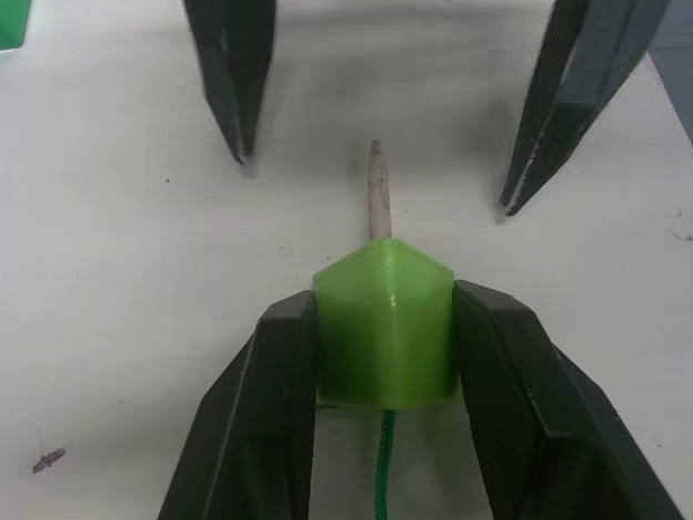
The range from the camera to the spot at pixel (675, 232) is 10.4 cm.
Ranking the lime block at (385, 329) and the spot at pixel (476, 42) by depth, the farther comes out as the spot at pixel (476, 42).
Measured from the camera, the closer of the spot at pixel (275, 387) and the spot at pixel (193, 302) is the spot at pixel (275, 387).
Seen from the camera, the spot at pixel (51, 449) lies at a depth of 9.2 cm.
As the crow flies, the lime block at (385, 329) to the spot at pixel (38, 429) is 8.0 cm.
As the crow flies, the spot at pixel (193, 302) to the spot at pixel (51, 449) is 4.2 cm.
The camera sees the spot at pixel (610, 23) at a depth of 7.6 cm.
